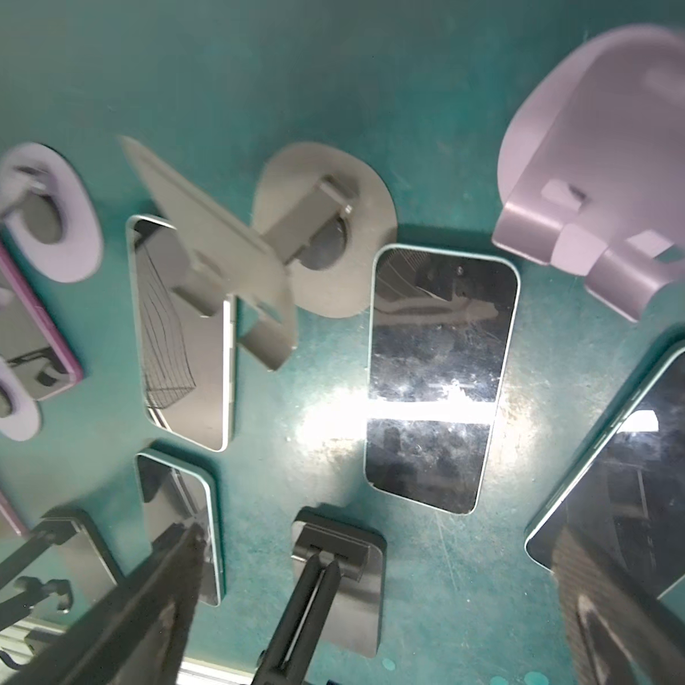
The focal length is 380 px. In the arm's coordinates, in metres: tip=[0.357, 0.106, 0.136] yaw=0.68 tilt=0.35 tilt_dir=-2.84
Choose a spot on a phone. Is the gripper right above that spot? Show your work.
Phone: at (444, 298)
Spot straight below the gripper: (449, 354)
Offset right in the picture ≈ -0.005 m
Offset up in the picture ≈ 0.029 m
Picture right, in the arm's axes = (cos(yaw), sin(yaw)) = (cos(0.68), sin(0.68)) = (0.778, 0.629)
Picture up, in the arm's axes = (-sin(yaw), cos(yaw)) = (-0.629, 0.778)
Move = offset right * picture right + offset up * picture up = -0.005 * (0.778, 0.629) + 0.029 * (-0.629, 0.778) = (-0.022, 0.019) m
New position = tip + move = (0.357, 0.106) + (-0.022, 0.019) = (0.335, 0.125) m
Length of the move = sqrt((-0.022)^2 + 0.019^2) = 0.029 m
Lined up (within 0.02 m)? 0.029 >= 0.02, so no
